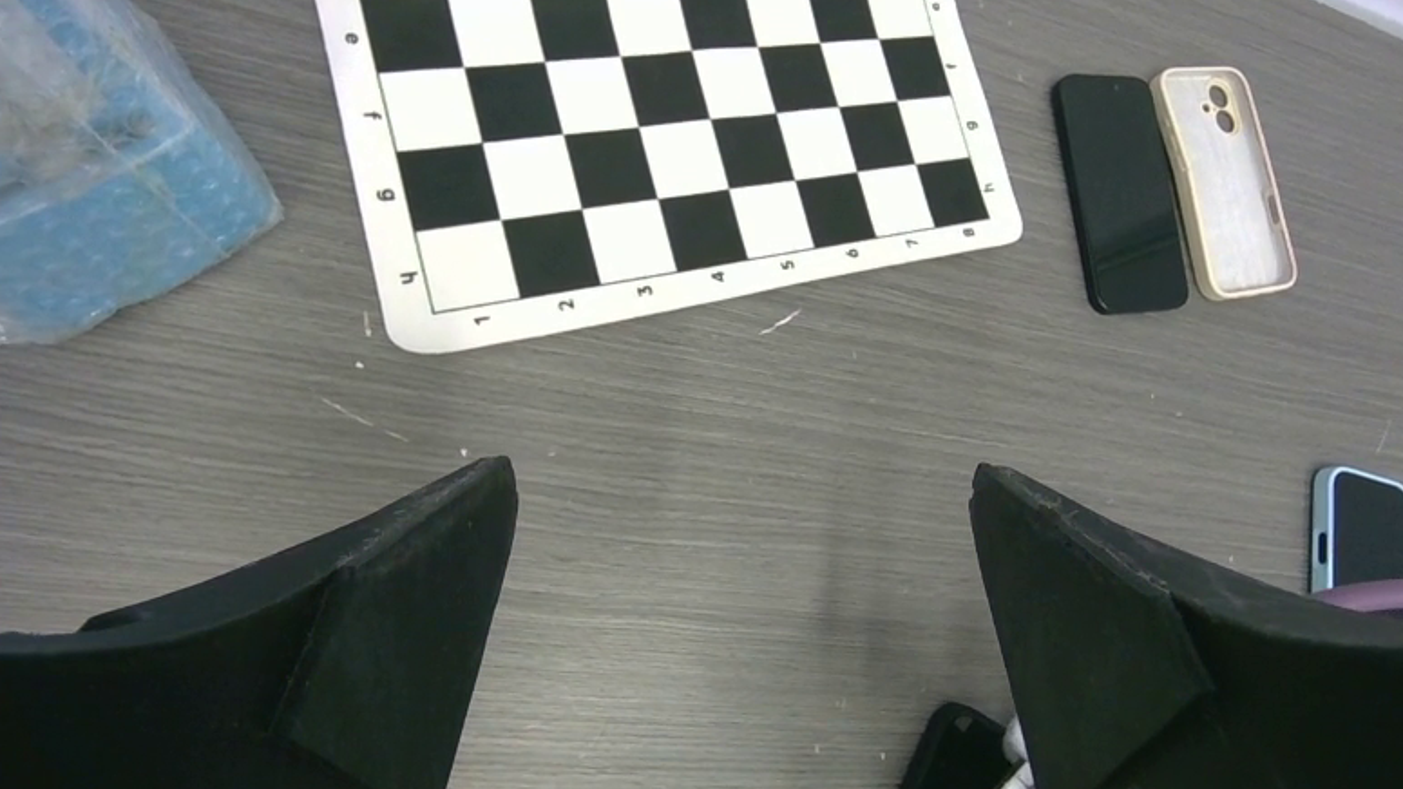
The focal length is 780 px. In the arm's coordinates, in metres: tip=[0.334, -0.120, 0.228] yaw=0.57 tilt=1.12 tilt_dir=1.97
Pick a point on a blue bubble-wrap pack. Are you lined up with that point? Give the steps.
Blue bubble-wrap pack: pixel (129, 187)
Spot straight below the gripper: (586, 527)
Gap right in the image ≈ -0.161 m
Gap up in the image ≈ 0.103 m
Image right, in the arm's axes = (cos(yaw), sin(yaw)) = (cos(0.57), sin(0.57)) = (0.842, 0.540)
Image up, in the arm's axes = (-sin(yaw), cos(yaw)) = (-0.540, 0.842)
Move = gap right × image right + gap up × image up = -0.161 × (0.842, 0.540) + 0.103 × (-0.540, 0.842) = (-0.191, 0.000) m
Goal = tip + move = (0.334, -0.120) + (-0.191, 0.000) = (0.143, -0.120) m
Distance to move = √((-0.191)² + 0.000²) = 0.191 m
Lined up (within 0.02 m)? 0.191 ≥ 0.02, so no
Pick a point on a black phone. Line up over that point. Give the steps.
Black phone: pixel (960, 766)
Spot straight below the gripper: (586, 527)
Gap right in the image ≈ 0.183 m
Gap up in the image ≈ -0.111 m
Image right, in the arm's axes = (cos(yaw), sin(yaw)) = (cos(0.57), sin(0.57)) = (0.842, 0.540)
Image up, in the arm's axes = (-sin(yaw), cos(yaw)) = (-0.540, 0.842)
Move = gap right × image right + gap up × image up = 0.183 × (0.842, 0.540) + (-0.111) × (-0.540, 0.842) = (0.214, 0.005) m
Goal = tip + move = (0.334, -0.120) + (0.214, 0.005) = (0.548, -0.115) m
Distance to move = √(0.214² + 0.005²) = 0.214 m
Lined up to begin with (within 0.02 m)? 0.214 ≥ 0.02, so no
